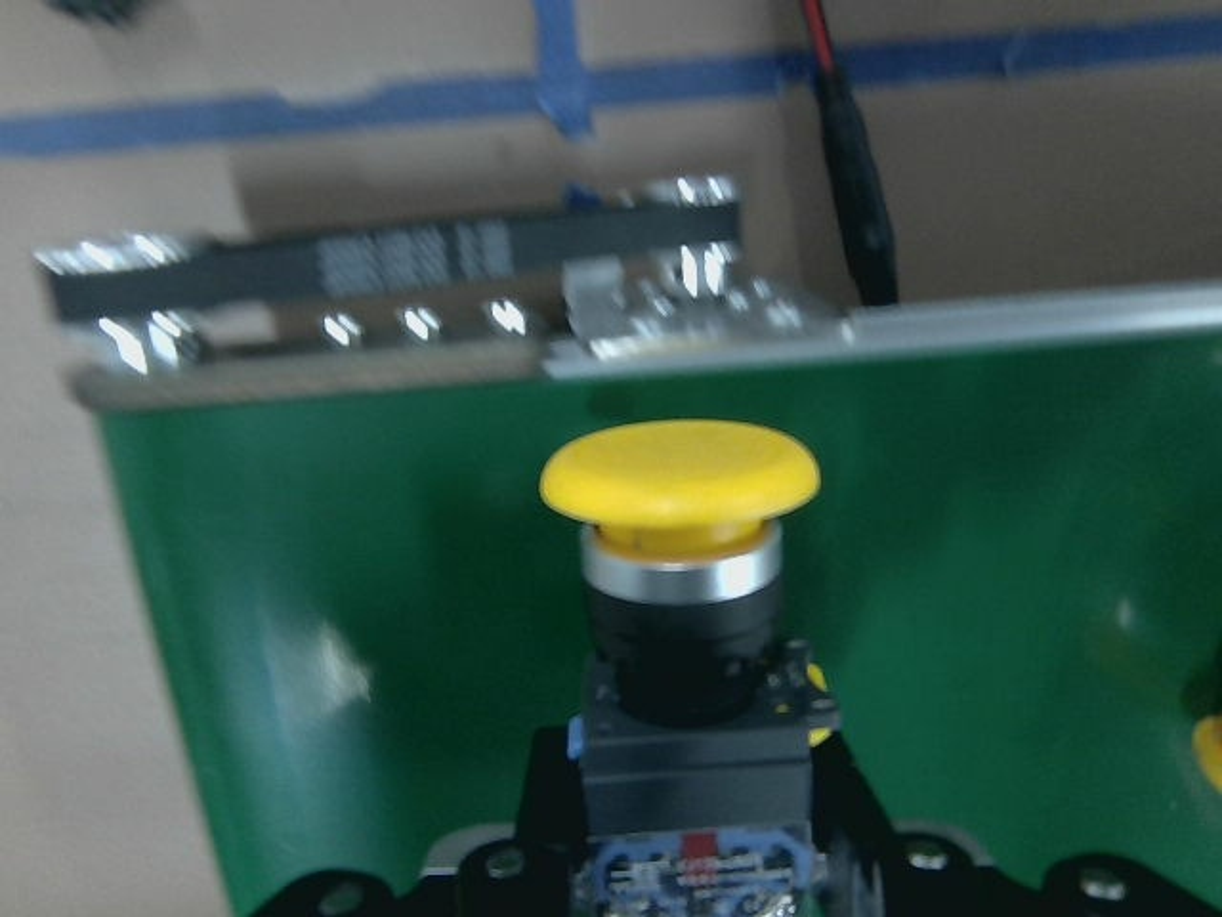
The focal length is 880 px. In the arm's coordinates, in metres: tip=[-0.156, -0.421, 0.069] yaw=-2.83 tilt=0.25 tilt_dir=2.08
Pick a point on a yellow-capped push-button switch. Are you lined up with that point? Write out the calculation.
Yellow-capped push-button switch: at (669, 488)
Spot straight below the gripper: (684, 778)
Error right in the image ≈ -0.004 m
Error up in the image ≈ 0.061 m
Image right, in the arm's axes = (cos(yaw), sin(yaw)) = (cos(-2.83), sin(-2.83)) = (-0.952, -0.307)
Image up, in the arm's axes = (-sin(yaw), cos(yaw)) = (0.307, -0.952)
Move = error right · image right + error up · image up = -0.004 · (-0.952, -0.307) + 0.061 · (0.307, -0.952) = (0.023, -0.057) m
Goal = tip + move = (-0.156, -0.421) + (0.023, -0.057) = (-0.133, -0.478) m
Length of the move = √(0.023² + (-0.057)²) = 0.061 m
Lined up (within 0.02 m)? 0.061 ≥ 0.02, so no
